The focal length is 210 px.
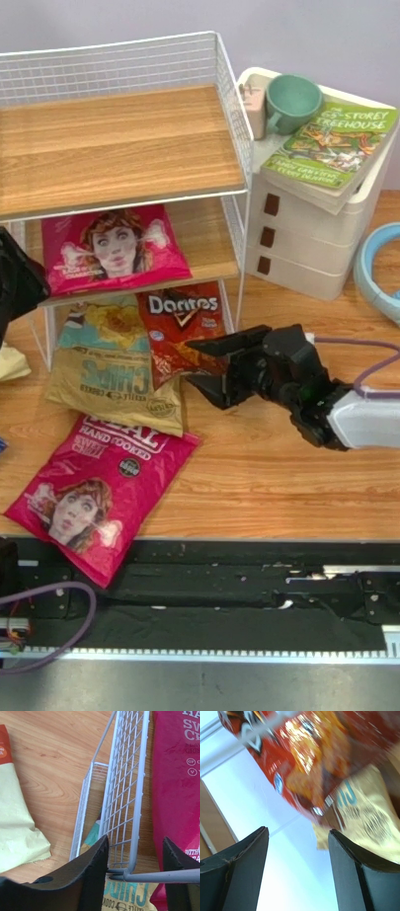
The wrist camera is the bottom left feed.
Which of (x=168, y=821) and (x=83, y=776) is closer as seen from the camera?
(x=168, y=821)

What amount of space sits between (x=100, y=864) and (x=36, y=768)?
1.194 feet

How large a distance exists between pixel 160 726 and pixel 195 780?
0.060m

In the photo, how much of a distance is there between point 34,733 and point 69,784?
0.414ft

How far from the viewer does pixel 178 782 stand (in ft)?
0.549

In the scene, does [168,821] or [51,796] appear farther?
[51,796]

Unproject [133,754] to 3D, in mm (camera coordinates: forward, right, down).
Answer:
(147, 24, -40)

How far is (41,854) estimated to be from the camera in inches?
13.47

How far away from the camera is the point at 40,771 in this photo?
1.431ft

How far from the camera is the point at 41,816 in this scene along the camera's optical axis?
0.415m

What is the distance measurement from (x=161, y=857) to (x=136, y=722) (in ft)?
0.352

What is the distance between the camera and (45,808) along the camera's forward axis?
0.420m

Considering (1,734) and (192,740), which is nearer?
(192,740)

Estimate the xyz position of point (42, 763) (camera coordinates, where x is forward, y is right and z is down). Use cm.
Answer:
(44.1, -11.2, -9.5)

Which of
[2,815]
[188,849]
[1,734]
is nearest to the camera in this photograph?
[188,849]

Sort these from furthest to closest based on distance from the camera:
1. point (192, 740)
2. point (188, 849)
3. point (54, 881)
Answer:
1. point (192, 740)
2. point (188, 849)
3. point (54, 881)

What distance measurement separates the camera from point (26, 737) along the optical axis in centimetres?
44.8

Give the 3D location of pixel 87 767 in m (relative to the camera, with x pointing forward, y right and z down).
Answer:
(0.461, -0.025, -0.093)

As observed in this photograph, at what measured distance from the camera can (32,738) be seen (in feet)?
1.476

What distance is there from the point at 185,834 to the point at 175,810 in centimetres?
2.1

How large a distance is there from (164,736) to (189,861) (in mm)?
127

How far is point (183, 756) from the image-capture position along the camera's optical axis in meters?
0.173

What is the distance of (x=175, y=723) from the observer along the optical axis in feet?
0.604
